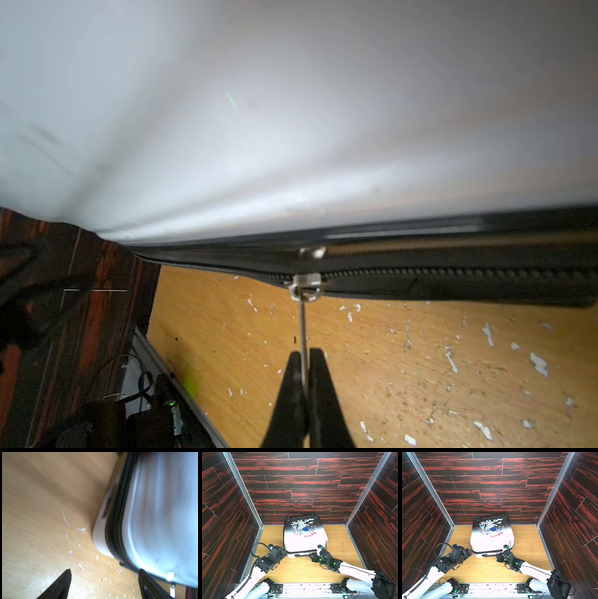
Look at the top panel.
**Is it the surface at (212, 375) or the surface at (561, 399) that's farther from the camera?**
the surface at (212, 375)

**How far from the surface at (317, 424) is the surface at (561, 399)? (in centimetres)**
15.7 centimeters

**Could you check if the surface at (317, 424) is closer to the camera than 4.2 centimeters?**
no

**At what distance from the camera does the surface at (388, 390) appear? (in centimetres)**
19.2 centimeters

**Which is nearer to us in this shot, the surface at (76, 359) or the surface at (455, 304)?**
the surface at (455, 304)

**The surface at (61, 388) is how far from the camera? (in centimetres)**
52.8 centimeters

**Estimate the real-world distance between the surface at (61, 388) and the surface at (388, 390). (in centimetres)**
70.1 centimeters

